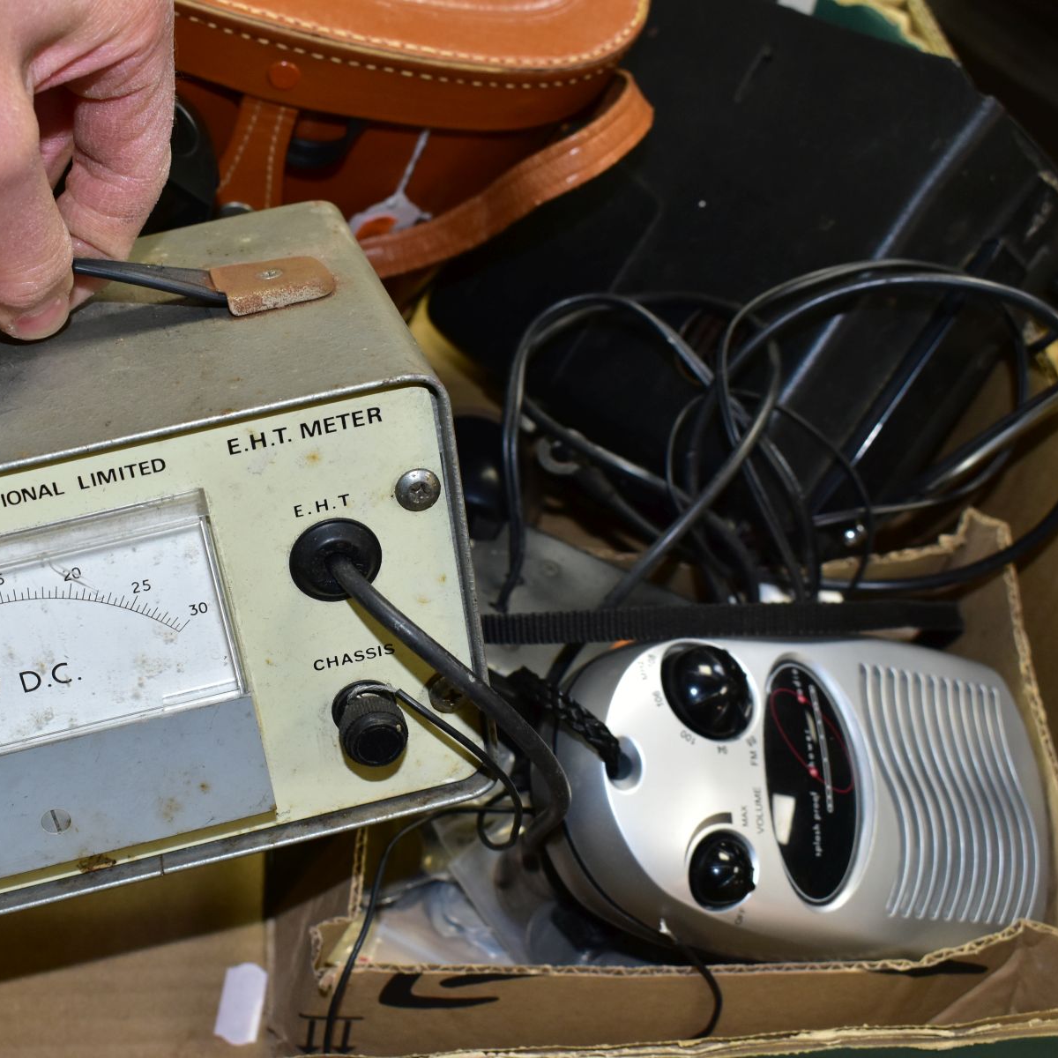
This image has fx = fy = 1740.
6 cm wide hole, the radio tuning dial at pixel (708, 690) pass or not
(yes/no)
yes
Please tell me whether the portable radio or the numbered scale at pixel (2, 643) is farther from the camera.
portable radio
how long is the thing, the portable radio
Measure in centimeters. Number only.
13.7
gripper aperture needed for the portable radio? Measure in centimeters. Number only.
9.1
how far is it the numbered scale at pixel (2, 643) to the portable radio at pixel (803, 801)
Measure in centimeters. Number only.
24.1
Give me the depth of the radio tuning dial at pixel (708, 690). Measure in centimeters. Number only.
49.7
